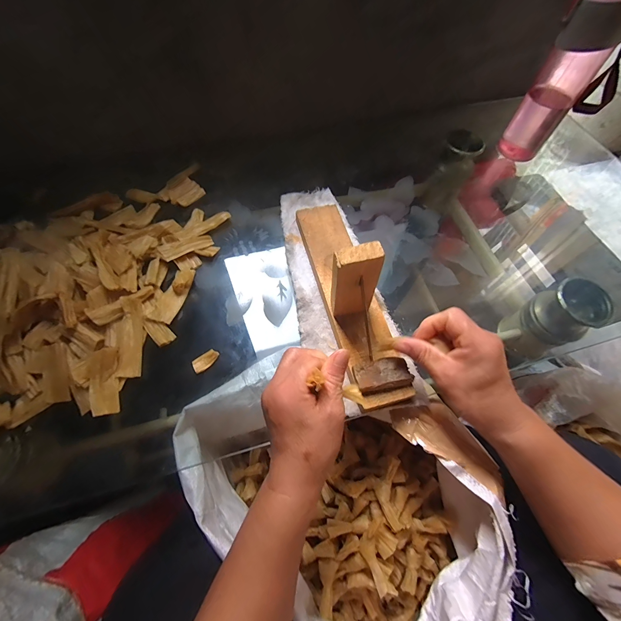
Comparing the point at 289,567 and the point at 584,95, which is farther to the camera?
the point at 584,95

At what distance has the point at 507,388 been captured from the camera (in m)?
0.263

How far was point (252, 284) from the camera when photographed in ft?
1.297

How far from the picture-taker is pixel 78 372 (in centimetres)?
32.1

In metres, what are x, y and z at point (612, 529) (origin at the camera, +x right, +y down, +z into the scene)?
(0.240, 0.174, 0.244)

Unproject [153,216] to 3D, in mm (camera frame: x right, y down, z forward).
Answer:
(-225, -134, 439)

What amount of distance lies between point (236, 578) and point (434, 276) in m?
0.378

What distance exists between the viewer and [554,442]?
0.874 ft

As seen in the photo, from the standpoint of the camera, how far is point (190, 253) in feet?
1.314

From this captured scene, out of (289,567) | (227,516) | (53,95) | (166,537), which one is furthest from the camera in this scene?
(53,95)

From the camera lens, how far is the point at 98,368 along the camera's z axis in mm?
323

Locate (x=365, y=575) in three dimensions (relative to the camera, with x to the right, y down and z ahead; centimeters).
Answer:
(6.4, 31.0, 36.0)

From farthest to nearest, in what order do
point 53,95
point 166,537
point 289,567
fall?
1. point 53,95
2. point 166,537
3. point 289,567

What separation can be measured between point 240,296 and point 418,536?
37.4 cm

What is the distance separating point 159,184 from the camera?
0.498 metres

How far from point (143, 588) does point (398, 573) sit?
0.297 metres

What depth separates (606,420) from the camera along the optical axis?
57.7 centimetres

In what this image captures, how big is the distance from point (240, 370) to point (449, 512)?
31.8 centimetres

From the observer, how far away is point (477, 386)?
0.852ft

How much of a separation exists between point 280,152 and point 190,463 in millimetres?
460

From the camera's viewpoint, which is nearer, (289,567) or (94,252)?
(289,567)

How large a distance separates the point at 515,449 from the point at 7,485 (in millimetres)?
525

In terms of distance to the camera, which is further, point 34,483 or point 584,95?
point 584,95
